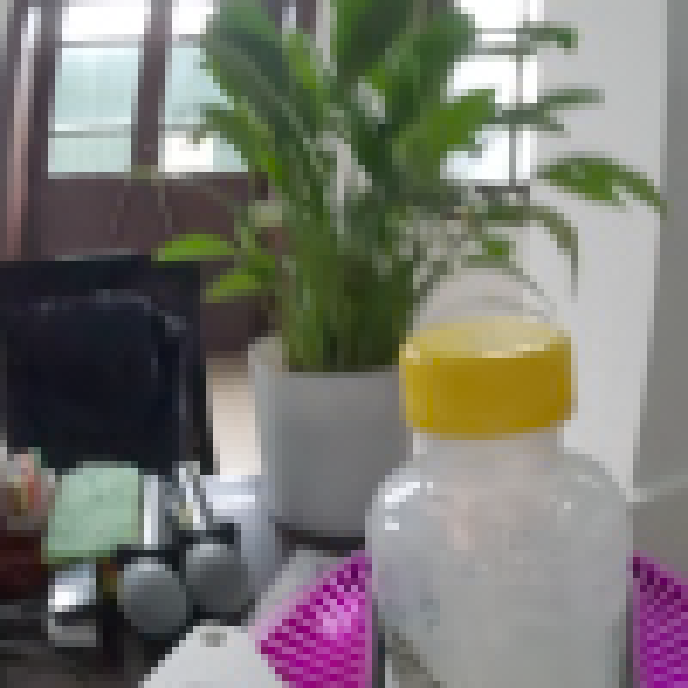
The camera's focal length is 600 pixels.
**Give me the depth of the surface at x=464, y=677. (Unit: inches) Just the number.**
4.0

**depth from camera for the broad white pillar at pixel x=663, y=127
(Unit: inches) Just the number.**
36.1

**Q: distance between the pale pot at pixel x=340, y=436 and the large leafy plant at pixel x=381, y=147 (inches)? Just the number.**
10.0

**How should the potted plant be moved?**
Grip it by the pot and keep it upright, taking care not to pull on the leaves.

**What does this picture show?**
A blurry indoor view of a cluttered desk with a clear bottle, a leafy plant in a pale pot, a bright purple-pink slatted item and assorted small things, with a dark chair and windows behind.

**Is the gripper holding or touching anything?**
No gripper or grasp is clearly visible.

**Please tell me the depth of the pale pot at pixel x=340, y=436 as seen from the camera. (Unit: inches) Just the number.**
19.8

